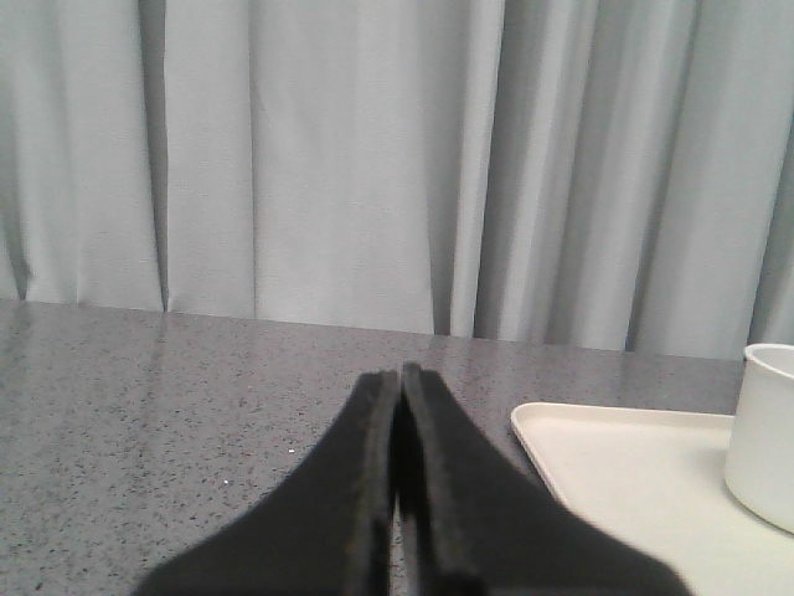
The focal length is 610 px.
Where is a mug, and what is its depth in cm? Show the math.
Location: (763, 428)
Edges: (759, 344), (759, 517)
Apparent span = 517 - 344 = 173 px
Real span ≈ 10.1 cm
Depth = focal length * real span / apparent span = 610 * 10.1 / 173 = 35.6 cm
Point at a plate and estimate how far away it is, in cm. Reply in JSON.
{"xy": [620, 466], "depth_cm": 39.0}
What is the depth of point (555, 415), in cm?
45.0
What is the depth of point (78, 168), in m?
0.581
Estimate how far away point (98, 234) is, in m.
0.598
